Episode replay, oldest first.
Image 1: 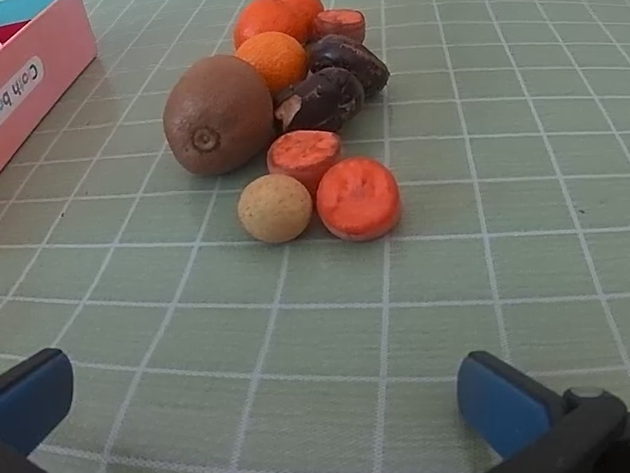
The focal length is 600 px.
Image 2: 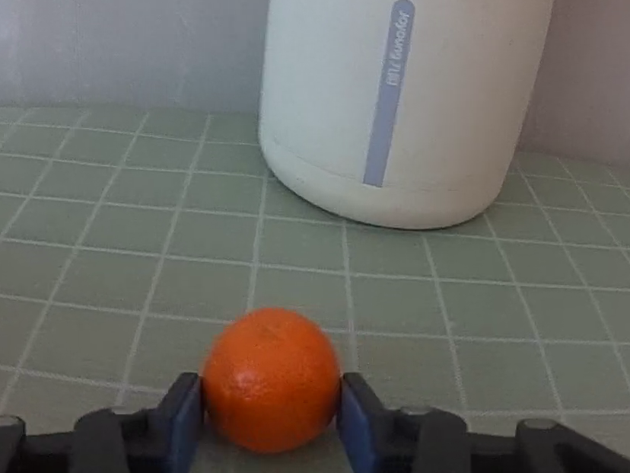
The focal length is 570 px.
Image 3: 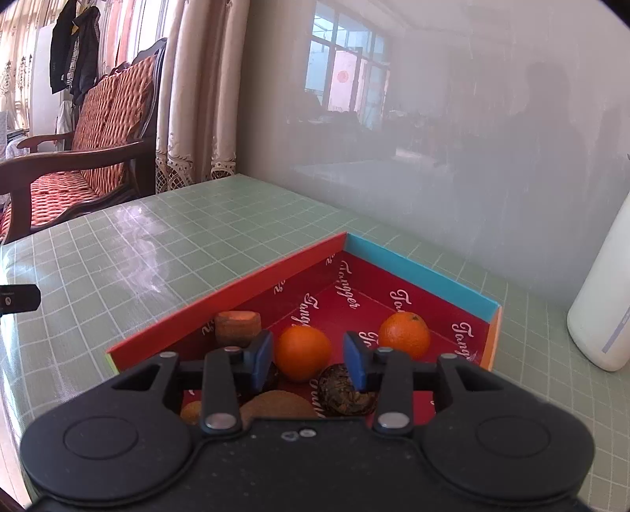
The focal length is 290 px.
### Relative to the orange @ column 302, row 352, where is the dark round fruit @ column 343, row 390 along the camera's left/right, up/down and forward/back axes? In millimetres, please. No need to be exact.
25 mm to the right, 20 mm down and 15 mm back

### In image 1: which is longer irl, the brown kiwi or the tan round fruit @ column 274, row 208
the brown kiwi

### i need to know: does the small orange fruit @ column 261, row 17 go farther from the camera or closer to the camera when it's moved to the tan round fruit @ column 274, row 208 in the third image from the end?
closer

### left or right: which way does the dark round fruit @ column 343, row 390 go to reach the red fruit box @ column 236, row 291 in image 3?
left

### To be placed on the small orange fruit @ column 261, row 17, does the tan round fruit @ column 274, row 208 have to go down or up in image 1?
up

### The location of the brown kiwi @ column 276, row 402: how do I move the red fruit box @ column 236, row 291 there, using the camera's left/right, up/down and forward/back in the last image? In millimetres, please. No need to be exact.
32 mm to the right, 50 mm down and 60 mm back

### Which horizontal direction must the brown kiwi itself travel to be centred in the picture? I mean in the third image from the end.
right

